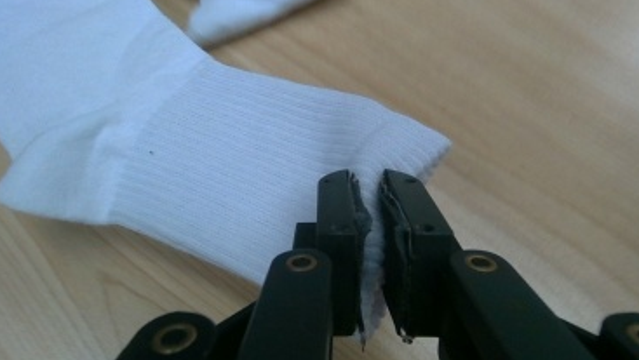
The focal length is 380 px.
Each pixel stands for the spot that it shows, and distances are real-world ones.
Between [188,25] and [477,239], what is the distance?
0.537 feet

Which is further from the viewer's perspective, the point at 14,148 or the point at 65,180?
the point at 14,148

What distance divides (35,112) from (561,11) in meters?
0.245

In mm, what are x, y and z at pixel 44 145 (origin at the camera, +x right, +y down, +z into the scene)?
(-103, -13, 145)

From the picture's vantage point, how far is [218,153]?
0.131m

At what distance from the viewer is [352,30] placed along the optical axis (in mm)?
185

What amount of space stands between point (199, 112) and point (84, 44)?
3.16 inches

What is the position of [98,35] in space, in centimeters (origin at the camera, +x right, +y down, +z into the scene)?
(-10.4, -6.8, 18.2)

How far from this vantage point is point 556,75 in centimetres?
16.2

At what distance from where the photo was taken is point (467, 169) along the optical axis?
149 mm

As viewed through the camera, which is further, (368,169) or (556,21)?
(556,21)

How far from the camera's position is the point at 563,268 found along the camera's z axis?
0.130m

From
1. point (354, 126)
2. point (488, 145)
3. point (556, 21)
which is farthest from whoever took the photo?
point (556, 21)

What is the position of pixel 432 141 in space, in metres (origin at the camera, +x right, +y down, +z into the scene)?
(0.038, -0.013, 0.125)

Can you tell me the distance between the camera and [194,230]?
0.115m

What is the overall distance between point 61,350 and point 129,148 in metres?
0.077

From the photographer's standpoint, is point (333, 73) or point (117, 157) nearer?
point (117, 157)

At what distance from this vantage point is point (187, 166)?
0.129 meters

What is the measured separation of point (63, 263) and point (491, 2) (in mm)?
224

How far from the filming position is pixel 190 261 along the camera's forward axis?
0.147 meters

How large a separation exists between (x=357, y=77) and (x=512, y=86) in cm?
6.8

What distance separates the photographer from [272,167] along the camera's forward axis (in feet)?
0.409

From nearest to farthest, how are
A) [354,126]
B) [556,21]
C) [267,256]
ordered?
[267,256] < [354,126] < [556,21]
